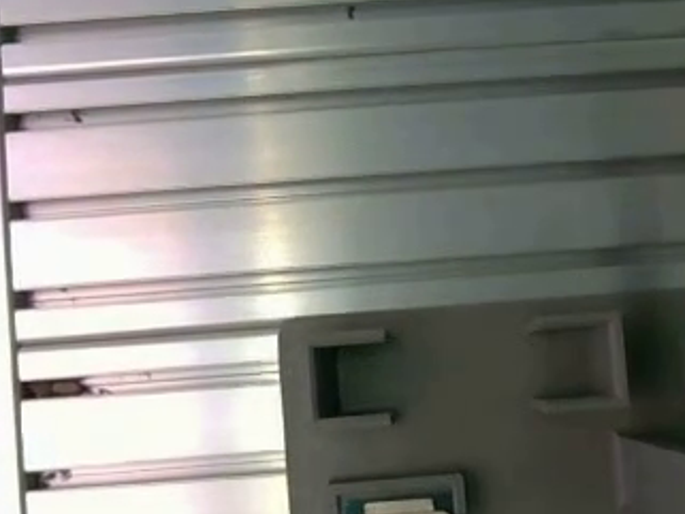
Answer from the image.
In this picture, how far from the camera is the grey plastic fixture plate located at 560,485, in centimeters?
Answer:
35.0
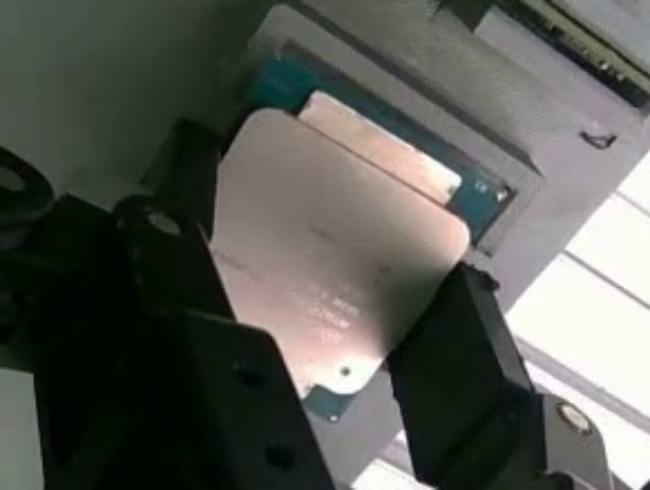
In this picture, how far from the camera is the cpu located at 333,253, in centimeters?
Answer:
14.4
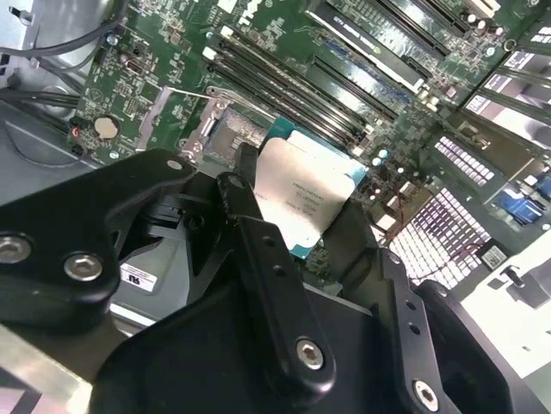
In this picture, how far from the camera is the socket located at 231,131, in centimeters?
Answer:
31.0
